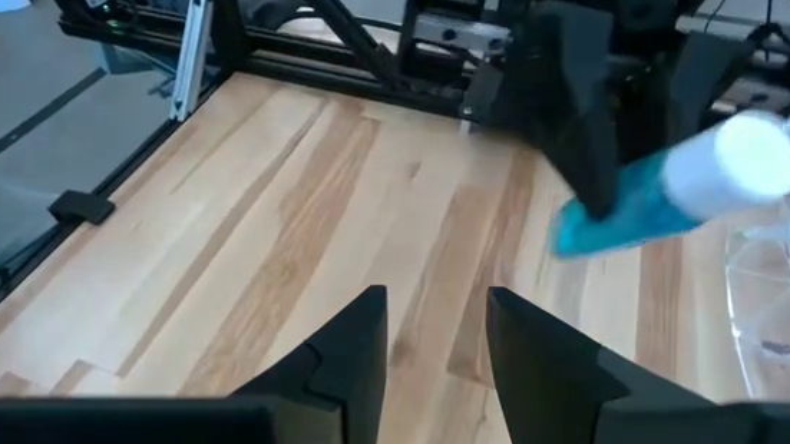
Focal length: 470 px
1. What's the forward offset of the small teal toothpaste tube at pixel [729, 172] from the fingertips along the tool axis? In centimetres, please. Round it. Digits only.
1
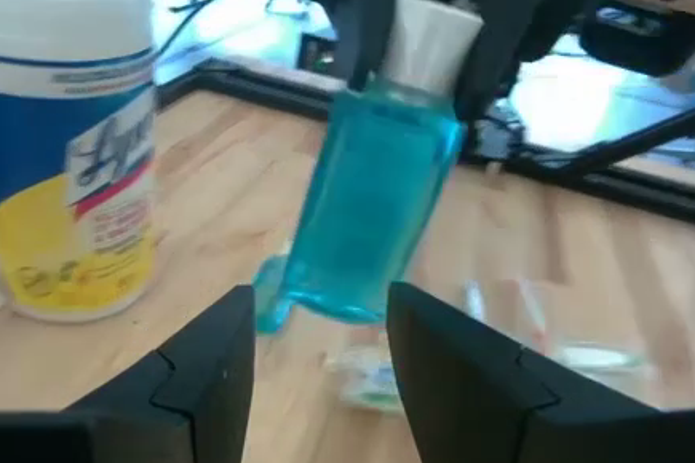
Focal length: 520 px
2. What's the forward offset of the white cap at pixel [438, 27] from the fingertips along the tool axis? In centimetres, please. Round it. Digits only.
3
